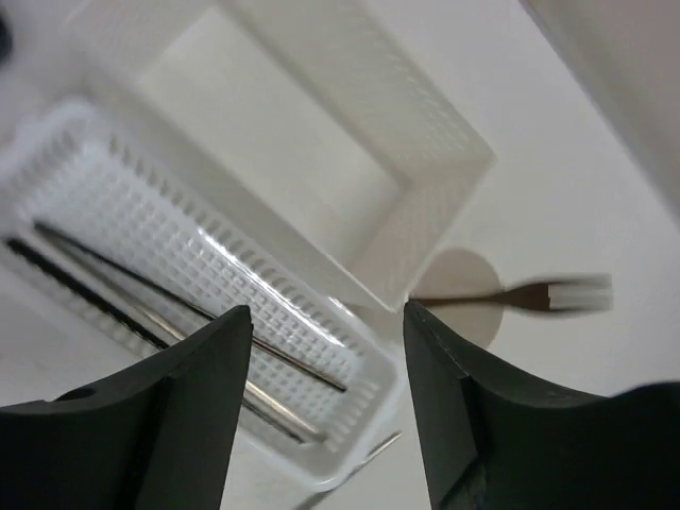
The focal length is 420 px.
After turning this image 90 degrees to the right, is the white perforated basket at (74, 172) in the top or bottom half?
top

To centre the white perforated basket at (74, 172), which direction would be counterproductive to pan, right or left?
right

